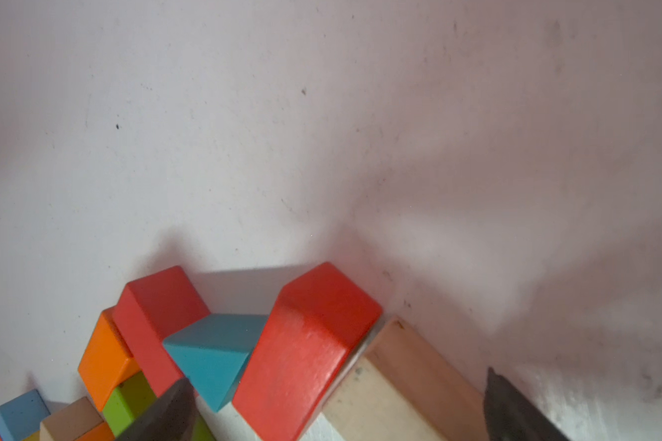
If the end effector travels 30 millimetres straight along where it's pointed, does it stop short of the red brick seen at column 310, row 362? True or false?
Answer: false
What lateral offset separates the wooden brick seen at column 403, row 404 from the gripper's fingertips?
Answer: I'd say 18 millimetres right.
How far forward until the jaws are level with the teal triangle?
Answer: 37 millimetres along the approach axis.
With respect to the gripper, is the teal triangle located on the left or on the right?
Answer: Easy: left.
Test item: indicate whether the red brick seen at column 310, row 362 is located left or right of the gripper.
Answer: I'd say left.
